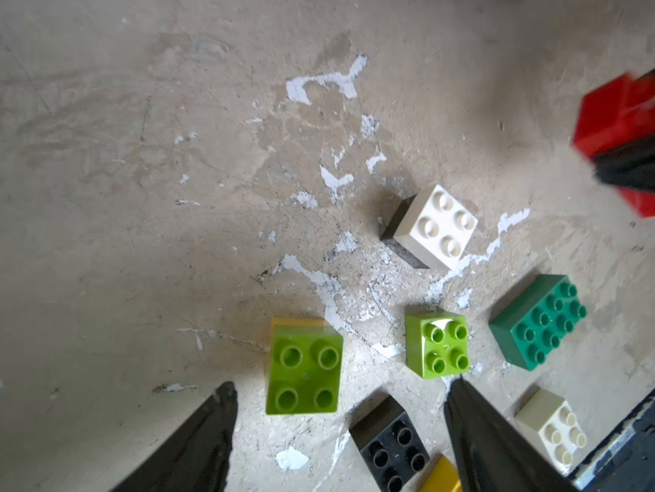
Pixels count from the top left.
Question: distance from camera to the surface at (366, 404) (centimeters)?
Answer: roughly 16.7 centimeters

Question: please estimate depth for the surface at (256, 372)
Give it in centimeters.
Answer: roughly 15.5 centimeters

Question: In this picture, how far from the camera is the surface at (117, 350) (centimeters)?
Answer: roughly 14.3 centimeters

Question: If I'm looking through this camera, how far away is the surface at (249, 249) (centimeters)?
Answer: roughly 15.8 centimeters

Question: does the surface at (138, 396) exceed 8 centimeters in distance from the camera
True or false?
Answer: true

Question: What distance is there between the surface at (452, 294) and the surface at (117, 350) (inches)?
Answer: roughly 7.6 inches

